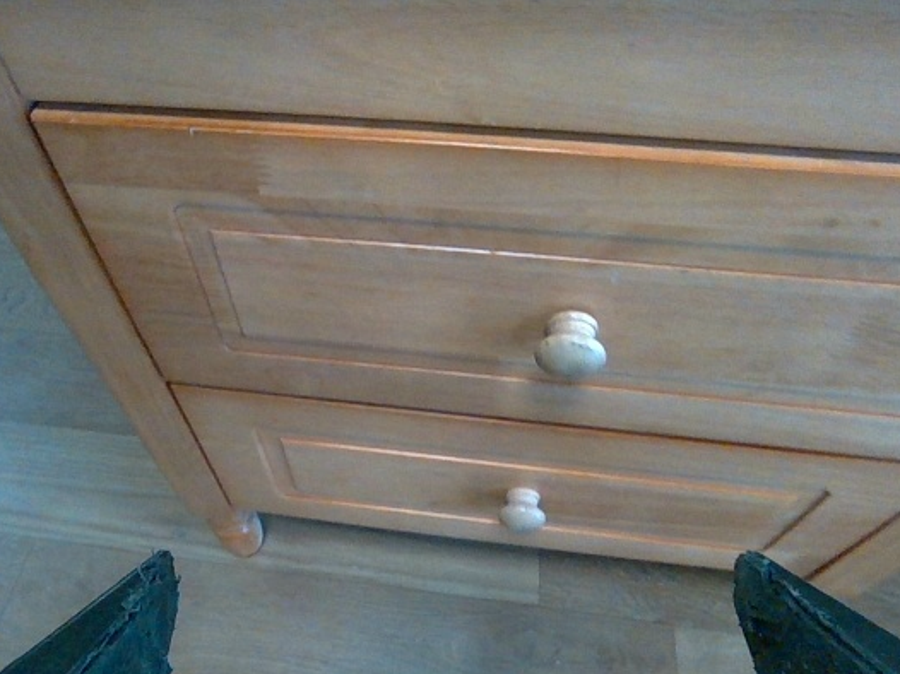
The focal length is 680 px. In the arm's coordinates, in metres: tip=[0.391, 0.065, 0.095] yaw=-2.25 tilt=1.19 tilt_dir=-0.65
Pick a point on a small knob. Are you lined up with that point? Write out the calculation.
Small knob: pixel (522, 508)
Where the gripper would land if lowered vertically: below the picture
Error right in the picture ≈ 0.048 m
Error up in the picture ≈ 0.140 m
Picture right, in the arm's axes = (cos(yaw), sin(yaw)) = (cos(-2.25), sin(-2.25)) = (-0.628, -0.778)
Picture up, in the arm's axes = (-sin(yaw), cos(yaw)) = (0.778, -0.628)
Move = error right * picture right + error up * picture up = 0.048 * (-0.628, -0.778) + 0.140 * (0.778, -0.628) = (0.079, -0.125) m
New position = tip + move = (0.391, 0.065) + (0.079, -0.125) = (0.470, -0.060) m
Distance to move = sqrt(0.079^2 + (-0.125)^2) = 0.148 m
Lined up (within 0.02 m)? 0.148 >= 0.02, so no
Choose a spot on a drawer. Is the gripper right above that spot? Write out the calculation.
Drawer: pixel (404, 298)
Where the gripper would land if lowered vertically: below the picture
Error right in the picture ≈ -0.008 m
Error up in the picture ≈ 0.149 m
Picture right, in the arm's axes = (cos(yaw), sin(yaw)) = (cos(-2.25), sin(-2.25)) = (-0.628, -0.778)
Picture up, in the arm's axes = (-sin(yaw), cos(yaw)) = (0.778, -0.628)
Move = error right * picture right + error up * picture up = -0.008 * (-0.628, -0.778) + 0.149 * (0.778, -0.628) = (0.121, -0.087) m
New position = tip + move = (0.391, 0.065) + (0.121, -0.087) = (0.512, -0.022) m
Distance to move = sqrt(0.121^2 + (-0.087)^2) = 0.149 m
Lined up (within 0.02 m)? 0.149 >= 0.02, so no
